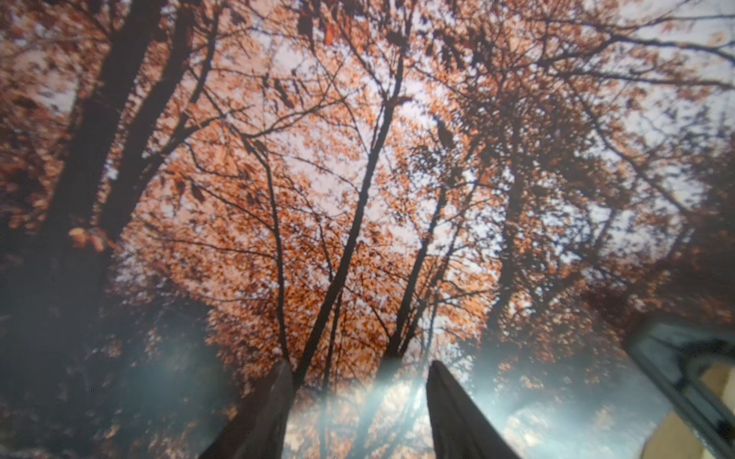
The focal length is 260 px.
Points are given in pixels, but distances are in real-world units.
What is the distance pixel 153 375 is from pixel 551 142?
0.592 ft

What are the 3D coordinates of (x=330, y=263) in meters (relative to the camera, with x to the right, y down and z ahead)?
(-0.011, 0.012, 0.100)

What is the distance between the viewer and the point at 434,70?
0.10 m

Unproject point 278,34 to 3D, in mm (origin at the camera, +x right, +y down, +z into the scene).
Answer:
(-28, -65, 91)

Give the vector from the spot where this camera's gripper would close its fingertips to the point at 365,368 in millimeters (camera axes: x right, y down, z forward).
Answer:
(4, 2, 12)

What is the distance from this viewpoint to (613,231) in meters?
0.12

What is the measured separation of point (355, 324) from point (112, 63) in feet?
0.39

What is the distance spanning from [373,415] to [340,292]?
0.05 m

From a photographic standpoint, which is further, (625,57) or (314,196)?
(625,57)

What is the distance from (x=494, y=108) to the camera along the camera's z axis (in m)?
0.11

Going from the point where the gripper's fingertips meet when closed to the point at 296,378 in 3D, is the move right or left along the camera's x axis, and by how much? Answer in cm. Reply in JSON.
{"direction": "left", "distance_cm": 2.3}

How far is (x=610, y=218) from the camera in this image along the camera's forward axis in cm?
12.2

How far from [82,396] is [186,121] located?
93mm

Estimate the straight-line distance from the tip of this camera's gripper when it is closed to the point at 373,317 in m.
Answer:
0.02

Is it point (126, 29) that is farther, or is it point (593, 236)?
point (593, 236)

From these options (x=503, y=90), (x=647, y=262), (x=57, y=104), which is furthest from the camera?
(x=647, y=262)

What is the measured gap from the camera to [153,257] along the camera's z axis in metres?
0.09

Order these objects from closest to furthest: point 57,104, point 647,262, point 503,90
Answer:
point 57,104
point 503,90
point 647,262

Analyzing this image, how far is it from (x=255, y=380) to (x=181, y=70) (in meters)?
0.11

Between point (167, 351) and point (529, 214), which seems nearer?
point (167, 351)

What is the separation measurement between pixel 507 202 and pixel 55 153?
164 millimetres

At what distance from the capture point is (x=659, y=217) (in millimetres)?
128

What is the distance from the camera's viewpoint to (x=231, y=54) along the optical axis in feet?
0.29

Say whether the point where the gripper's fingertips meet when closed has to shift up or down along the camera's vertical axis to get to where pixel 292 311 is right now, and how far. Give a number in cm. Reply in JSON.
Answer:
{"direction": "up", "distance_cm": 2.2}

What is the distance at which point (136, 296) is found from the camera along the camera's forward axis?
0.09 m

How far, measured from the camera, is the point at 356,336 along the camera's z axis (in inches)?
4.09

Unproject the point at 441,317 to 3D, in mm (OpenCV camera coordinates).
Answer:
(36, 36, 111)
